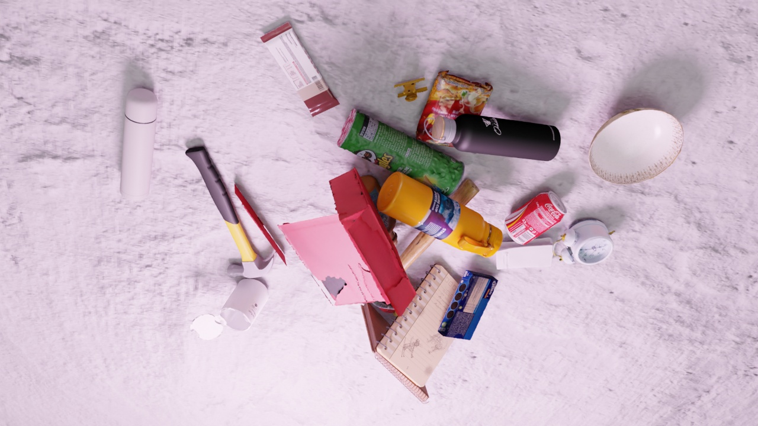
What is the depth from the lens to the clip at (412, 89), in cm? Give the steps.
Edge pixels: (397, 95), (427, 87)
Physical span across the line of sight ≈ 5.0 cm
Span in pixels = √((427 − 397)² + (95 − 87)²) = 31 px
Focal length ≈ 540 px
Depth = focal length × physical span / span in pixels = 540 × 5.0 / 31 = 87.1 cm
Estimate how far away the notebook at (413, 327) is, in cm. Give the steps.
Edge pixels: (457, 283), (396, 368)
Physical span across the line of sight ≈ 22.3 cm
Span in pixels = √((457 − 396)² + (368 − 283)²) = 105 px
Depth = focal length × physical span / span in pixels = 540 × 22.3 / 105 = 114.7 cm
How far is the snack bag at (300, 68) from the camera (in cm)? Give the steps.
Edge pixels: (273, 28), (324, 111)
Physical span across the line of sight ≈ 15.9 cm
Span in pixels = √((324 − 273)² + (111 − 28)²) = 97 px
Depth = focal length × physical span / span in pixels = 540 × 15.9 / 97 = 88.5 cm
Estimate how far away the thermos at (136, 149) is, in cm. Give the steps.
Edge pixels: (143, 88), (133, 199)
Physical span across the line of sight ≈ 20.1 cm
Span in pixels = √((143 − 133)² + (199 − 88)²) = 111 px
Depth = focal length × physical span / span in pixels = 540 × 20.1 / 111 = 97.8 cm
